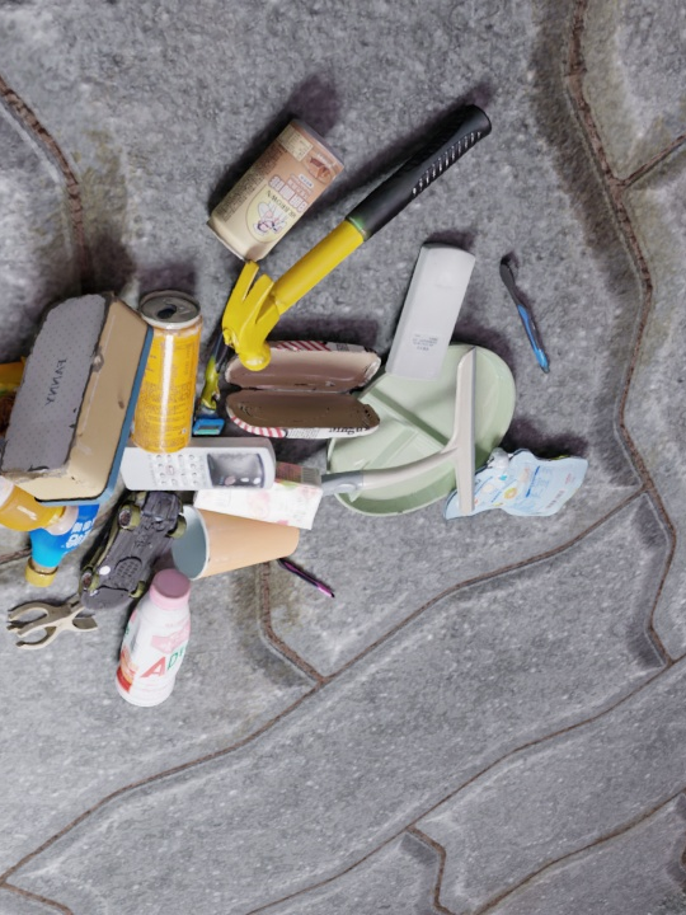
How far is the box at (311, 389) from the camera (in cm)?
111.9
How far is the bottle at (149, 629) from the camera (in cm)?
124.7
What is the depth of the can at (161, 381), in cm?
105.2
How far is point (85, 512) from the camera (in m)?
1.06
